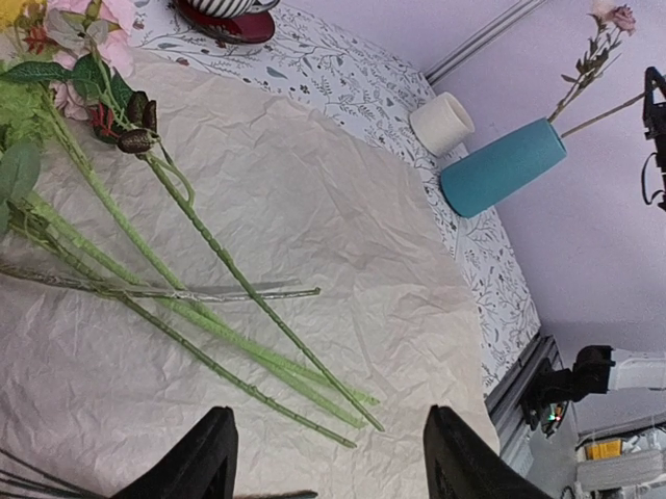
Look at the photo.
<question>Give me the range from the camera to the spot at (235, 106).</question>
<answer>About 34.0 cm from the camera.</answer>
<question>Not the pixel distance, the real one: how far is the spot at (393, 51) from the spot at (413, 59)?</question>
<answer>7.7 cm or so.</answer>
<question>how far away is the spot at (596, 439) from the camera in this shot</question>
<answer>Around 60.0 cm.</answer>
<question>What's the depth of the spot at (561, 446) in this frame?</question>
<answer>55.0 cm, roughly.</answer>
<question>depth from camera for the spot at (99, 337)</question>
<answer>Close to 18.4 cm.</answer>
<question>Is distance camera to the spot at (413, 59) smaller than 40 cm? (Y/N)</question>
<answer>N.</answer>
